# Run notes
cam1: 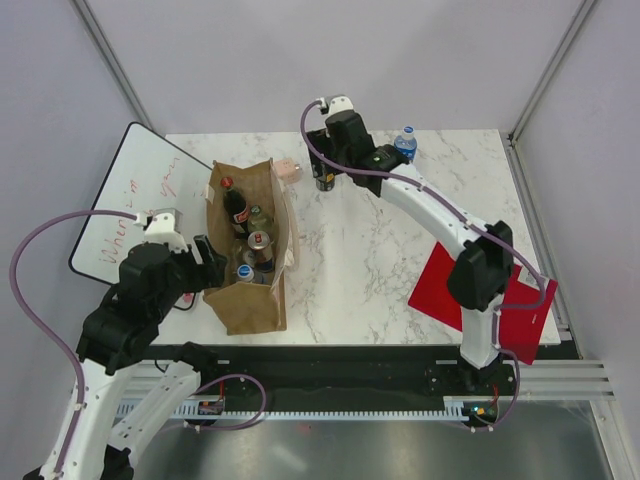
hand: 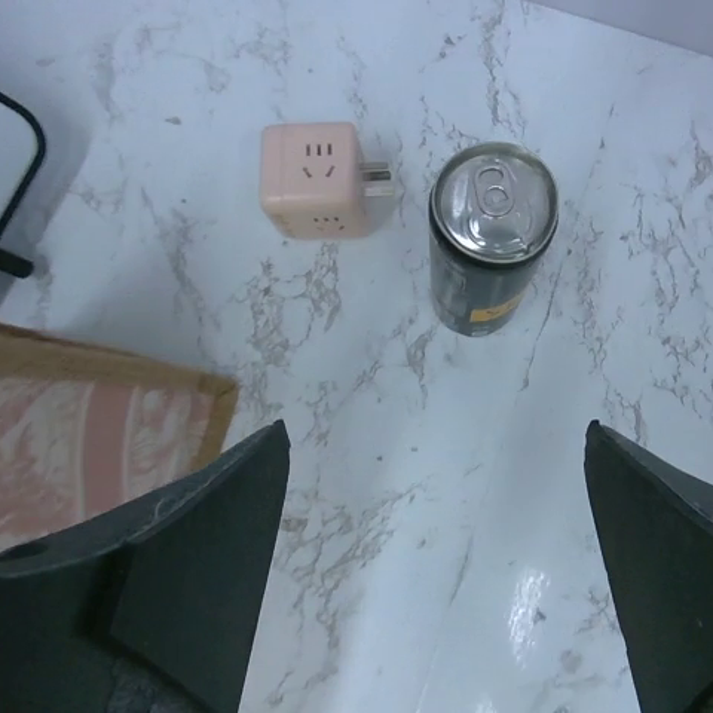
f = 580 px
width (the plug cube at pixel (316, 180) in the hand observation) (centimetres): 8.2
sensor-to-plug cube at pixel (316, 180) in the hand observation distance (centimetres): 34.2
